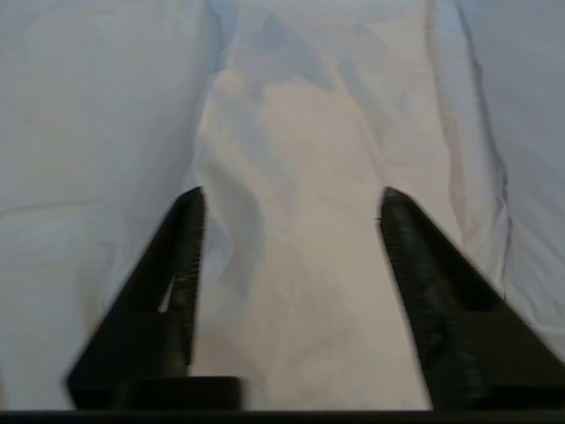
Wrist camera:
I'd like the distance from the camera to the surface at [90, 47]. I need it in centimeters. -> 36.3 centimeters, roughly.
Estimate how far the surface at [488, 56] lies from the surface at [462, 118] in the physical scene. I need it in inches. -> 5.8 inches
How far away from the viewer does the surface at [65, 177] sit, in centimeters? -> 31.3 centimeters or so.
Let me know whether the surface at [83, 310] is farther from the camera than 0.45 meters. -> no
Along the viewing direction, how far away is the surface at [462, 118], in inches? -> Somewhere near 23.1 inches.
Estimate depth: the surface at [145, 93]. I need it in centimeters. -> About 37.7 centimeters from the camera.
